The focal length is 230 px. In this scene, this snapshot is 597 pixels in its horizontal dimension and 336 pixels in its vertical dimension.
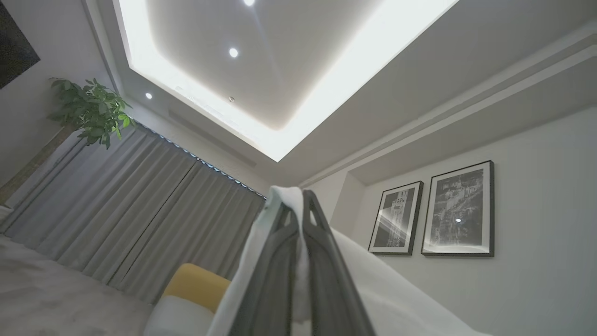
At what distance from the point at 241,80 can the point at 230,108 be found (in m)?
0.539

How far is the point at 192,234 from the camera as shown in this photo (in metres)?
3.268

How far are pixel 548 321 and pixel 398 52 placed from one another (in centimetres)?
162.7

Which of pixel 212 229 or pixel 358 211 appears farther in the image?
pixel 212 229

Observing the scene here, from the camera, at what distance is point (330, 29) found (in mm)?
1671

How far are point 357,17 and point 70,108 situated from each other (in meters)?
2.911

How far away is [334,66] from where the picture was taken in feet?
6.222

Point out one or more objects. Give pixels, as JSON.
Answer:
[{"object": "white sleeve", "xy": [280, 196]}]

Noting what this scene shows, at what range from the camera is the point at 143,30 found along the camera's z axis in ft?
7.583

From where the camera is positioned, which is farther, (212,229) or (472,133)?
(212,229)

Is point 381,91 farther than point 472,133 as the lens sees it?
Yes

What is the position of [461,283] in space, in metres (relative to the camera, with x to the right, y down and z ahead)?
(0.862, 0.560, 1.187)

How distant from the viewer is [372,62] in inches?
68.70

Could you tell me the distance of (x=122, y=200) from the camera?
117.34 inches

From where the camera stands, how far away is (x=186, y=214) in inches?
130.06

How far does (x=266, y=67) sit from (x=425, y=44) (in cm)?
134.7

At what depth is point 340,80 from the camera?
77.94 inches

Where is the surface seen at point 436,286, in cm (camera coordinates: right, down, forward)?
(78.6, 61.9, 128.7)
